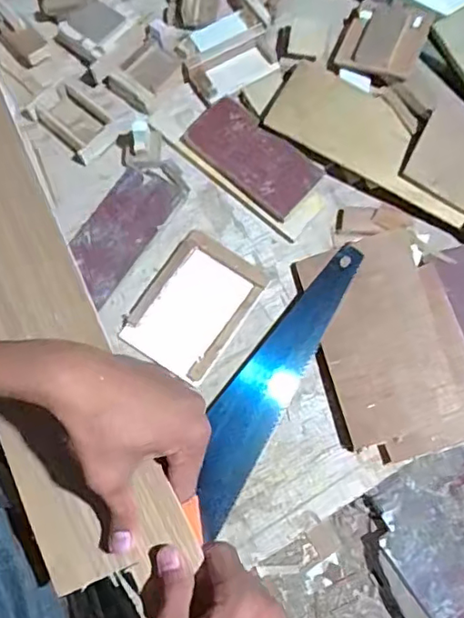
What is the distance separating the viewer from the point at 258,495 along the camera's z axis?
0.710 m

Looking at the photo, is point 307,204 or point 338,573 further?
point 338,573

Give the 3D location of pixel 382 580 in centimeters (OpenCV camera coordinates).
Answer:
(35.1, 63.3, 125.1)

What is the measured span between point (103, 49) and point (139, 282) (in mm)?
368

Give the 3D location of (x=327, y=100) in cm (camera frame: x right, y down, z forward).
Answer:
(14.2, -30.7, 85.7)

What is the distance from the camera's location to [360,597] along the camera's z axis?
1.280 m

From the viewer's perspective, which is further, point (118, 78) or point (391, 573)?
point (391, 573)

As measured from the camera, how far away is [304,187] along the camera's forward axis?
81.7 cm

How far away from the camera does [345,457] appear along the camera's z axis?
0.725 metres

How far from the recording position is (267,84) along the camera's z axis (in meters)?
0.876

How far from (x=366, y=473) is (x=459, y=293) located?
0.276 m

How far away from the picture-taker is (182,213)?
0.824 m

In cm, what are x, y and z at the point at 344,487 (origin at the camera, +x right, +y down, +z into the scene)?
(14.7, 23.4, 71.4)

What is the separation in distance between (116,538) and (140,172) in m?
0.593

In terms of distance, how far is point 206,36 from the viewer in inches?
35.43

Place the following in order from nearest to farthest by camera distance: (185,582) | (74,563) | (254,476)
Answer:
1. (185,582)
2. (74,563)
3. (254,476)

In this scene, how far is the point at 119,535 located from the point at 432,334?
0.523m

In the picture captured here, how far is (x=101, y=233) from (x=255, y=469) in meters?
0.391

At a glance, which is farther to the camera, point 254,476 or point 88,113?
point 88,113

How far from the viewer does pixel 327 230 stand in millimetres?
813

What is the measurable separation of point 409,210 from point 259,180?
218 millimetres

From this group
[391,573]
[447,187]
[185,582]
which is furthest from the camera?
[391,573]

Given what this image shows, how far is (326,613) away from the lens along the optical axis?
4.205ft
